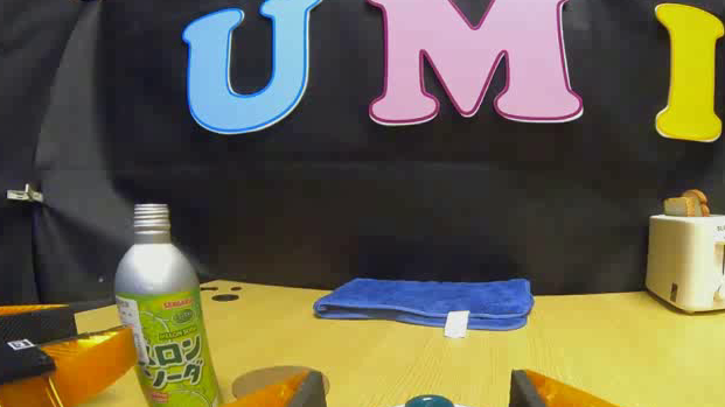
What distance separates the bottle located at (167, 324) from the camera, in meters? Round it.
~0.19 m

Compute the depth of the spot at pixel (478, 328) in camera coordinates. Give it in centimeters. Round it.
~50 cm

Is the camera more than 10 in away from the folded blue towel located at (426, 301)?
Yes

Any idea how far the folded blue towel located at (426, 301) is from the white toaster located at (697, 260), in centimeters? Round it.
~45 cm

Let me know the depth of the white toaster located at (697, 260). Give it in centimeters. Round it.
~38 cm

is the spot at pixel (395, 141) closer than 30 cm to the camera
No

